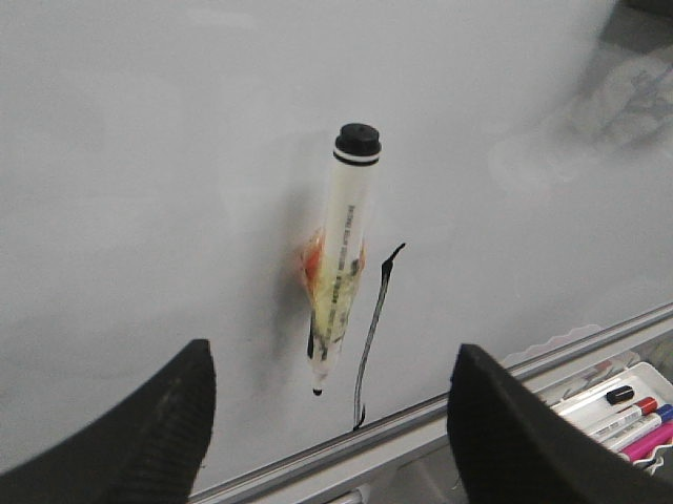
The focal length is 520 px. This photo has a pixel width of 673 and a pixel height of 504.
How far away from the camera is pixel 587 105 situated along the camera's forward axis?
260 millimetres

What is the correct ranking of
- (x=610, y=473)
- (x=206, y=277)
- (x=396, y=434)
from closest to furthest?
(x=610, y=473) < (x=206, y=277) < (x=396, y=434)

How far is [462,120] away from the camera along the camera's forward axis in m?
0.219

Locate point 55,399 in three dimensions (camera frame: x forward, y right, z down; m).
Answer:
(0.192, -0.103, 0.062)

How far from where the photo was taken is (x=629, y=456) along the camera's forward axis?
1.785 ft

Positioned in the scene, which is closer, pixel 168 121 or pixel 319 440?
pixel 168 121

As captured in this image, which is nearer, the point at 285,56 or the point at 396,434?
the point at 285,56

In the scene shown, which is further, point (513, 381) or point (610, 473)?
point (513, 381)

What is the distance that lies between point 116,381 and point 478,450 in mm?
160

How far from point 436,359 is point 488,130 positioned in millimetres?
165

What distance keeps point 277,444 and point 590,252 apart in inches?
9.65

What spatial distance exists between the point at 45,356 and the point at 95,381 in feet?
0.079

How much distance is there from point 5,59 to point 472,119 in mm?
168

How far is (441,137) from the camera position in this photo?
21.9cm

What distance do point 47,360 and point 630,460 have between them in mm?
573

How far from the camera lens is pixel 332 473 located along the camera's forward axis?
35.7cm

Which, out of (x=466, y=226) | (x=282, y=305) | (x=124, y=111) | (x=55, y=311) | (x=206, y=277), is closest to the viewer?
(x=124, y=111)

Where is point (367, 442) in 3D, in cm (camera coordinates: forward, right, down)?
(34.4, 2.0, 14.0)

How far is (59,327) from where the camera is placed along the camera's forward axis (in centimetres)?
17.5

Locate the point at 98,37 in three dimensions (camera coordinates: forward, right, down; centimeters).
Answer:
(13.2, -6.0, -4.9)

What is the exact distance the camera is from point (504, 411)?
0.085 meters

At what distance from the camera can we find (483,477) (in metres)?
0.084

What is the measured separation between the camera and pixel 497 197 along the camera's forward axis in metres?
0.266
